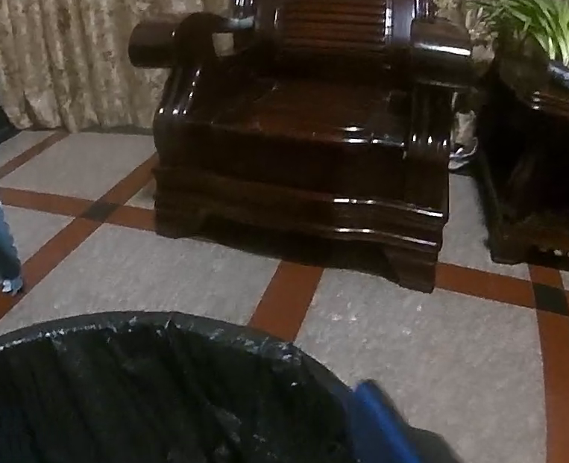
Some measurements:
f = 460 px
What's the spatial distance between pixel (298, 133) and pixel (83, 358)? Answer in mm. Best guess: 846 millimetres.
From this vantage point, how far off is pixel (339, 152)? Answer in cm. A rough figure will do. Depth: 104 centimetres.
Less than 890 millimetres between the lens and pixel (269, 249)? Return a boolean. false
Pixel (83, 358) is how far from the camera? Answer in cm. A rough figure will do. About 29 centimetres.
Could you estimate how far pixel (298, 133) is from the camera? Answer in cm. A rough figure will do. The camera is 106 centimetres from pixel (298, 133).
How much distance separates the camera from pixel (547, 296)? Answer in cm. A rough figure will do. 111 centimetres from the camera.
